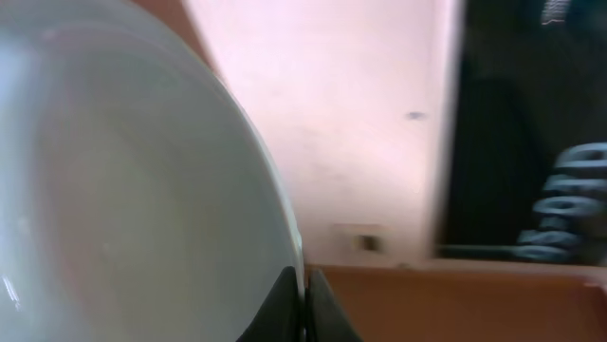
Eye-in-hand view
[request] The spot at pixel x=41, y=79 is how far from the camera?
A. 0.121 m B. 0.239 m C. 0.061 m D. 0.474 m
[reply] A.
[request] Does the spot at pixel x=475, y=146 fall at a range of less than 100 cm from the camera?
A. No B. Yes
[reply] B.
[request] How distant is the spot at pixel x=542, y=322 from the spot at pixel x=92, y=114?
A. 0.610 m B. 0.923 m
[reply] B.
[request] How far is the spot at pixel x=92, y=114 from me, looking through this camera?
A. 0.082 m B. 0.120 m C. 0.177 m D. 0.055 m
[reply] B.
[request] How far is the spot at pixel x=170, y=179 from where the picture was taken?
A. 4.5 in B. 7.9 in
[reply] A.
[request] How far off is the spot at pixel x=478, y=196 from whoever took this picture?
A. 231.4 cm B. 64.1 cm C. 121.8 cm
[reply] B.
